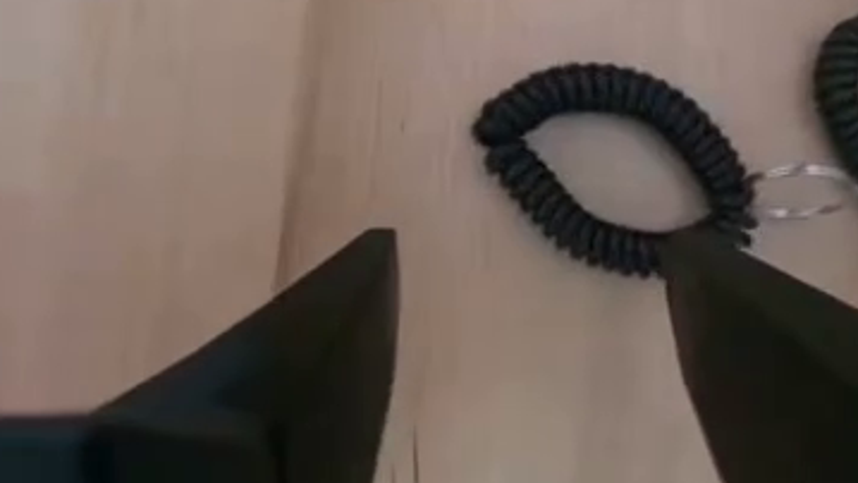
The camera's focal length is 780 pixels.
**Please report the left/right offset of the black spring keychain @ [574, 89] from the gripper.**
Right: 1.2 cm.

**How far past the fingertips, in the pointing direction, is the black spring keychain @ [574, 89]?**
5.7 cm.

